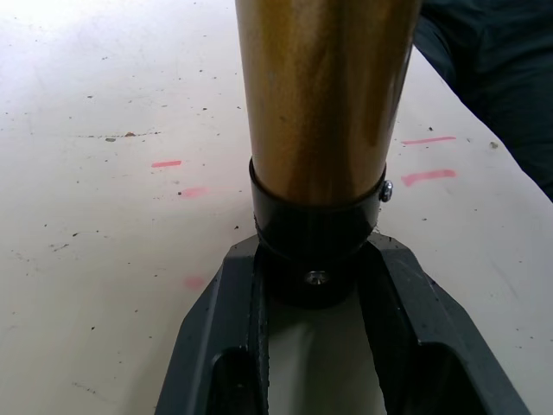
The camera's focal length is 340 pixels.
> Based on this photo, what's the distance between point (104,207) and point (195,182) (centimetres)?
Roughly 3.3 cm
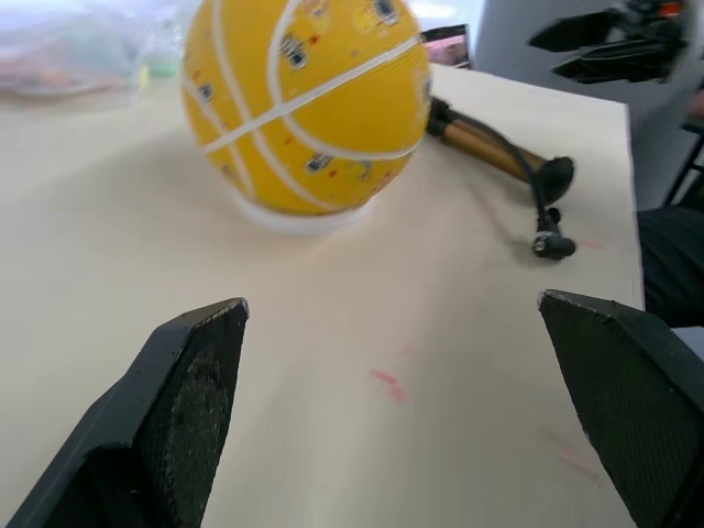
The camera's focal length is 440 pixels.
> Based on this photo, what's the distance between the ball located at (309,105) and point (200,42) (centimetres)?
Roughly 8.2 cm
